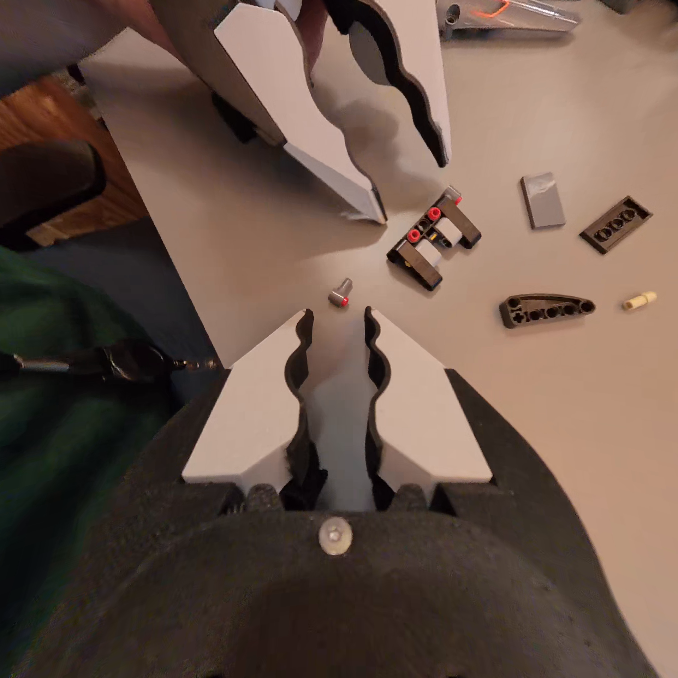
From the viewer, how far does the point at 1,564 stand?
0.309 ft

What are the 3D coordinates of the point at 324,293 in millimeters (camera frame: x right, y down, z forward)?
(-8, -26, 161)

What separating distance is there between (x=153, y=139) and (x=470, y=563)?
0.899 feet

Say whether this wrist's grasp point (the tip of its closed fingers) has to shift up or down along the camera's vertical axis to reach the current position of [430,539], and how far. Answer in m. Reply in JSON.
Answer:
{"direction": "down", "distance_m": 0.049}

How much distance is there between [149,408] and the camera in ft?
0.525

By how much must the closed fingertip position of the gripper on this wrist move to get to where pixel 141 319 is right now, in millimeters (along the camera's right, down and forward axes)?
(-162, -1, 81)

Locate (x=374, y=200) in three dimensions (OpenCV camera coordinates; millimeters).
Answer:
(18, -72, 148)

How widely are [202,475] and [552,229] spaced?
0.194 meters

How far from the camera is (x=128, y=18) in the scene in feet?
0.427

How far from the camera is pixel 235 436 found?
0.071 metres

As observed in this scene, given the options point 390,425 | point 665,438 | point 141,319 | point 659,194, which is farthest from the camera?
point 141,319

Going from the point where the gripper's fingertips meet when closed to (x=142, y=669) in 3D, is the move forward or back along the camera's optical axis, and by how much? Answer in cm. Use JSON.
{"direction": "back", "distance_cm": 11.6}

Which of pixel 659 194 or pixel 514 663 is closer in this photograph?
pixel 514 663

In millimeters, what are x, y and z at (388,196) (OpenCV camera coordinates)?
(29, -85, 169)

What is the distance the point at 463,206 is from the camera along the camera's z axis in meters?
0.162

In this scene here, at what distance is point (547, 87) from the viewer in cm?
17.1

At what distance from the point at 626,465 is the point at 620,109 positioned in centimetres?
19.5

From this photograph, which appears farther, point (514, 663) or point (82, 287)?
point (82, 287)

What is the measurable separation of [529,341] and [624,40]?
7.82 inches

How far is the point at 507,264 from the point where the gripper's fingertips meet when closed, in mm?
94

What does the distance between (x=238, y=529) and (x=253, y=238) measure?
15.9cm

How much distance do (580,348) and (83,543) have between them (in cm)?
23.7

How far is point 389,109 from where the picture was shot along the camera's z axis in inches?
7.11

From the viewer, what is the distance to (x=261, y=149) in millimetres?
185

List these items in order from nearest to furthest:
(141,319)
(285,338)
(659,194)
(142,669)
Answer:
(142,669) → (285,338) → (659,194) → (141,319)

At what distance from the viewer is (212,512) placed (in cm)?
5.6

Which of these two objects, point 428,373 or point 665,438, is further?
point 665,438
